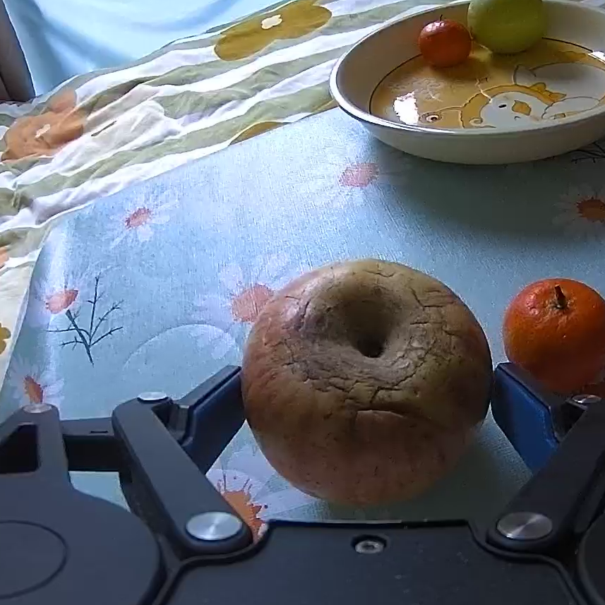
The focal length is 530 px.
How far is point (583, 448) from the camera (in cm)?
8.0
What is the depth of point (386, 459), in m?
0.11
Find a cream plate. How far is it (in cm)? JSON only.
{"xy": [548, 99], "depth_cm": 28.8}
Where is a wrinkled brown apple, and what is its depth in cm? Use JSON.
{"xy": [368, 363], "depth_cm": 12.0}
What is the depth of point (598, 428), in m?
0.09
